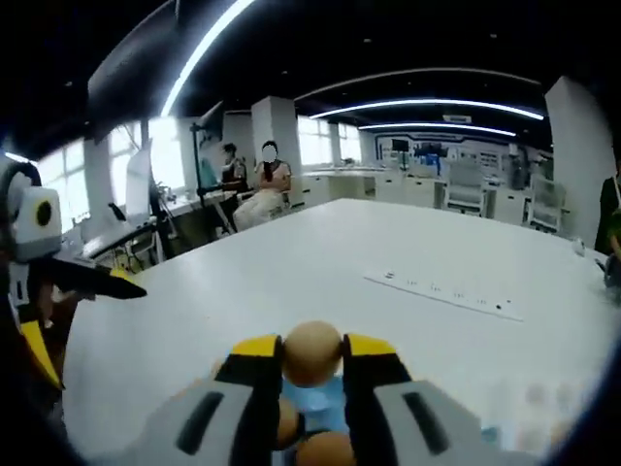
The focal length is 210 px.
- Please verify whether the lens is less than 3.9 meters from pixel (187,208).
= Yes
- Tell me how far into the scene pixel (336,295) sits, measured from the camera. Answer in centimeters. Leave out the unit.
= 30.2
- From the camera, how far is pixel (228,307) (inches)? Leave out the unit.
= 11.4
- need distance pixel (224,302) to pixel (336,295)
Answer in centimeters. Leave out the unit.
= 18.0
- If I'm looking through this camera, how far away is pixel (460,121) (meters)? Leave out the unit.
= 3.898
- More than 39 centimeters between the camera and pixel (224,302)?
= No
